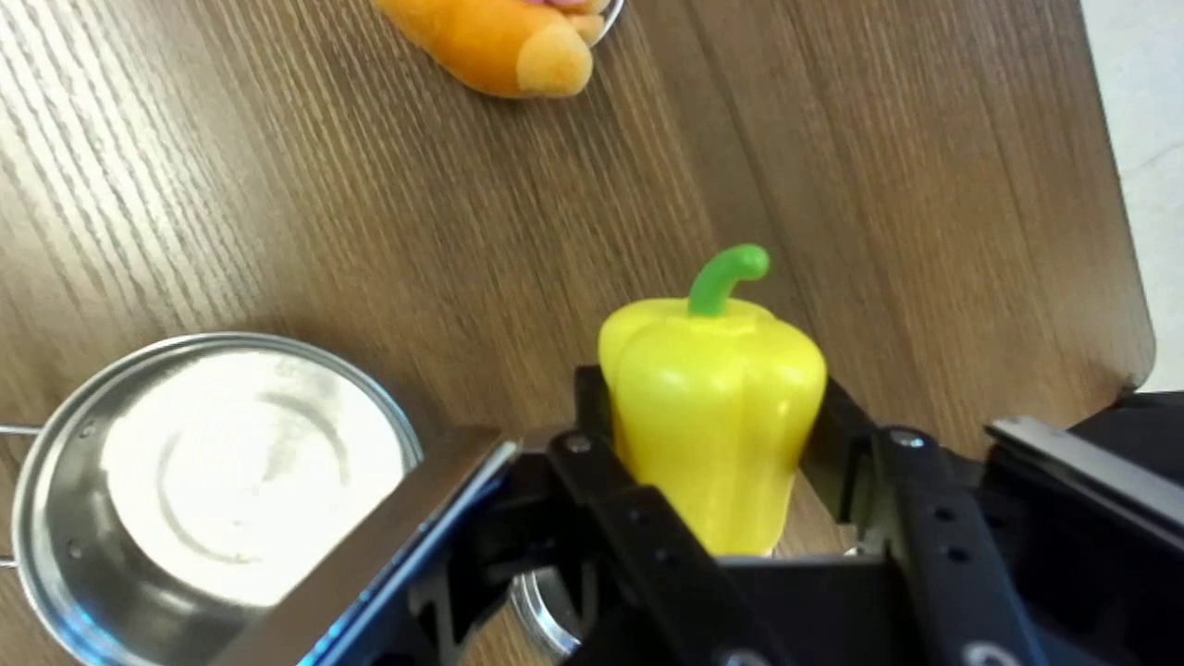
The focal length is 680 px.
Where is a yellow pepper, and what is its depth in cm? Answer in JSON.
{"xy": [713, 368], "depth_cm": 14.6}
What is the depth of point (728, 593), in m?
0.078
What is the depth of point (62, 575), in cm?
17.4
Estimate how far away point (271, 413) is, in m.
0.198
